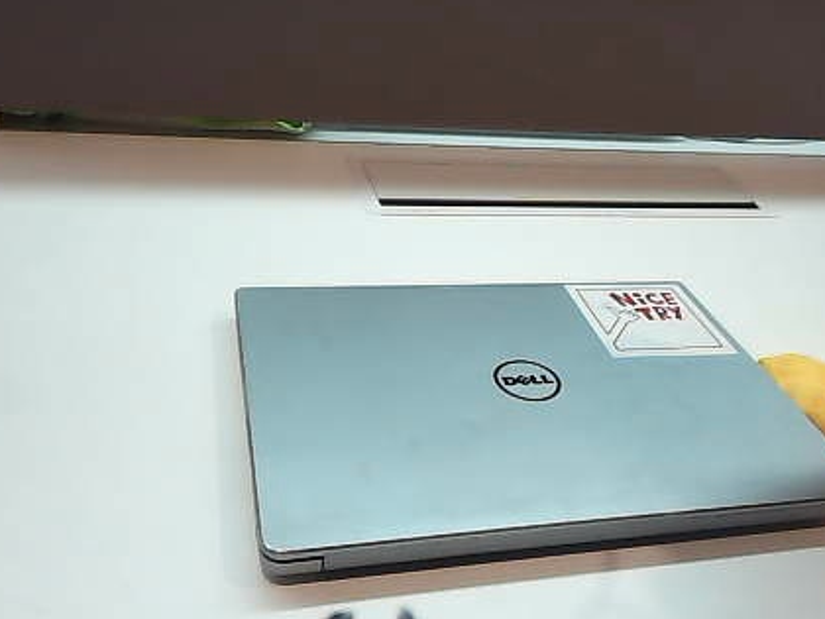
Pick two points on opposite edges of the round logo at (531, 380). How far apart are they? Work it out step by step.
Actual size ≈ 4.1 cm
Edges: (494, 380), (560, 380)
Size in pixels = 560 - 494 = 66 px
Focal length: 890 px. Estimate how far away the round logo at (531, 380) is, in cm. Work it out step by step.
Depth = focal length * actual size / size in pixels = 890 * 4.1 / 66 = 55.3 cm
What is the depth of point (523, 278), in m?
0.67
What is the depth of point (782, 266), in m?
0.75
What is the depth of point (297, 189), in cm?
75.3
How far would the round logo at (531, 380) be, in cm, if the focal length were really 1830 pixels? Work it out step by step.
Depth = focal length * actual size / size in pixels = 1830 * 4.1 / 66 = 113.7 cm
